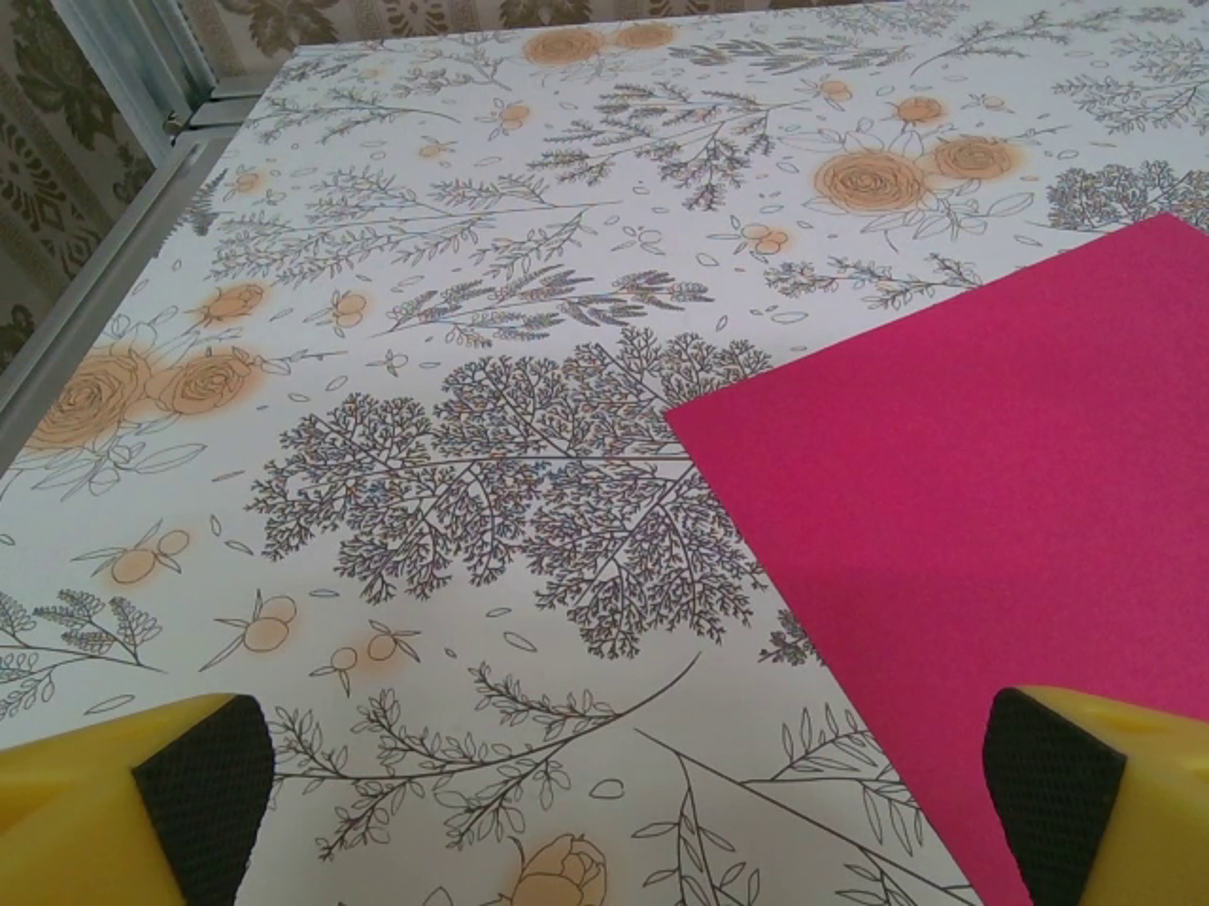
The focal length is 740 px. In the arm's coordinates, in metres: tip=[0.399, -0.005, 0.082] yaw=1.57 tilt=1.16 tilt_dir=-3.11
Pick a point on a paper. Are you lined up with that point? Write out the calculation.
Paper: at (968, 489)
Going straight down, the gripper lands at: (651, 846)
Offset right in the image ≈ 0.084 m
Offset up in the image ≈ 0.079 m
Image right, in the arm's axes = (cos(yaw), sin(yaw)) = (cos(1.57), sin(1.57)) = (0.001, 1.000)
Image up, in the arm's axes = (-sin(yaw), cos(yaw)) = (-1.000, 0.001)
Move = offset right * image right + offset up * image up = 0.084 * (0.001, 1.000) + 0.079 * (-1.000, 0.001) = (-0.079, 0.084) m
New position = tip + move = (0.399, -0.005) + (-0.079, 0.084) = (0.320, 0.079) m
Distance to move = sqrt((-0.079)^2 + 0.084^2) = 0.115 m
Lined up (within 0.02 m)? 0.115 >= 0.02, so no
